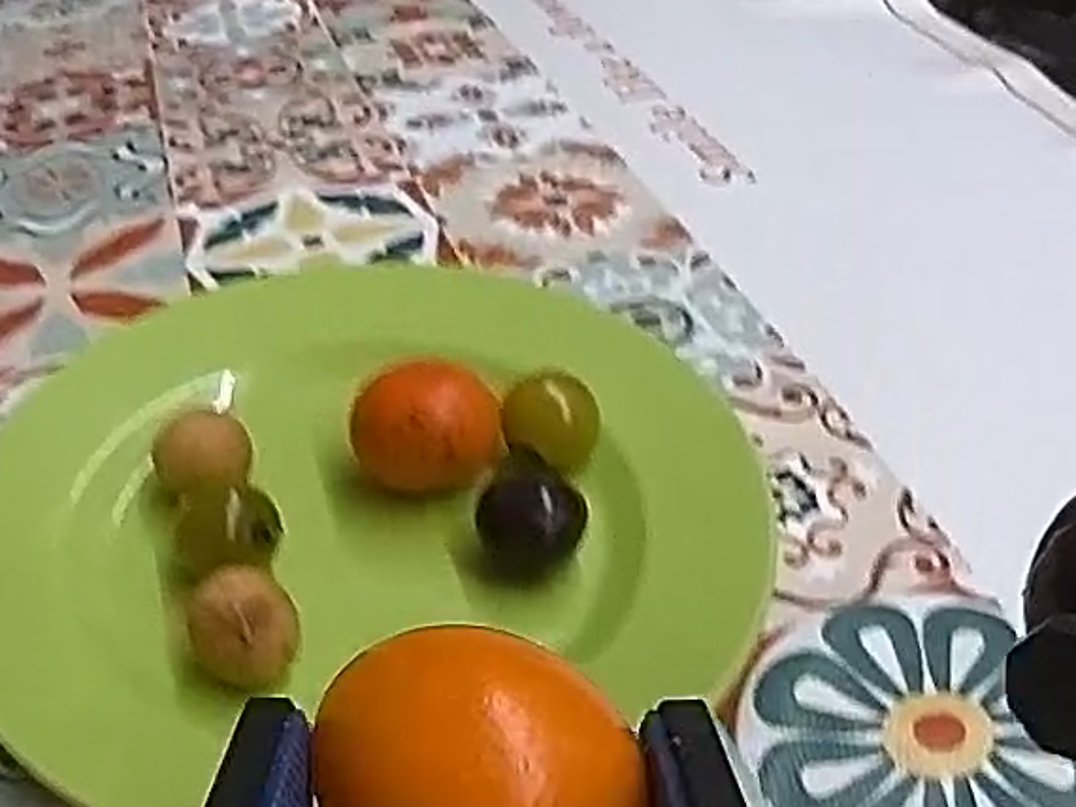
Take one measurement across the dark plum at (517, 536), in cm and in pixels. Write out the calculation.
Physical size: about 3.1 cm
Opposite edges: (490, 574), (562, 475)
Size in pixels = sqrt((562 - 490)^2 + (574 - 475)^2) = 122 px
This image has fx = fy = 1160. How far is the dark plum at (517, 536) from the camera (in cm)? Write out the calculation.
Depth = focal length * physical size / size in pixels = 1160 * 3.1 / 122 = 29.5 cm
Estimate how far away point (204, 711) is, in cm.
26.2
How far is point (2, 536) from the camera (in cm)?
29.0
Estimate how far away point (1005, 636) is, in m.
0.286
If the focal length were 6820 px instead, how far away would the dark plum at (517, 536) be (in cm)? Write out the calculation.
Depth = focal length * physical size / size in pixels = 6820 * 3.1 / 122 = 173.3 cm
